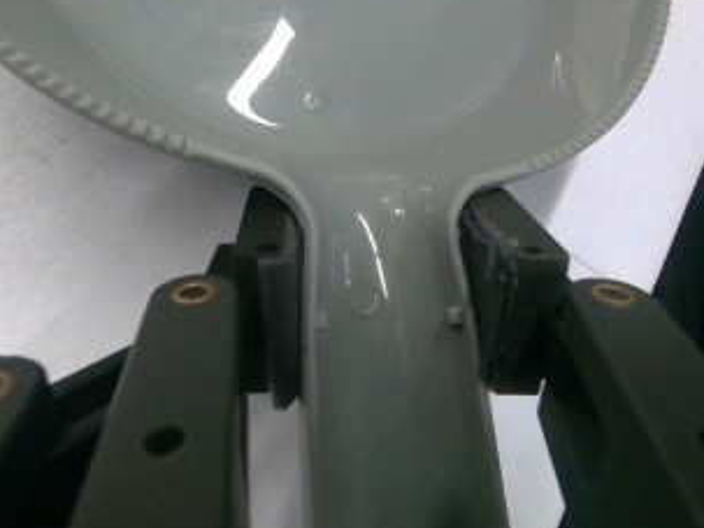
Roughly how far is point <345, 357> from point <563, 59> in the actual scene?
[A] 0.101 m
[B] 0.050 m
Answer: A
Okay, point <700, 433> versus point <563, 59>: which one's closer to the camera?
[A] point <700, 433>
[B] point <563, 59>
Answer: A
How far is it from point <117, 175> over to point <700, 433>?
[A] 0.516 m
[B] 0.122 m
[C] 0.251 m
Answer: B
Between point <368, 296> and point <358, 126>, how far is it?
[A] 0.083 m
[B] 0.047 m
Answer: B
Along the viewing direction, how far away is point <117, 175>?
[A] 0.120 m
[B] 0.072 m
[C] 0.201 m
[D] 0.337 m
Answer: A
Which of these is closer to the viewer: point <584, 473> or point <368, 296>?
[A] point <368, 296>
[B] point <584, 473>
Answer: B
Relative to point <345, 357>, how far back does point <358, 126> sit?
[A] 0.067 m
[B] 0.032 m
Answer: B
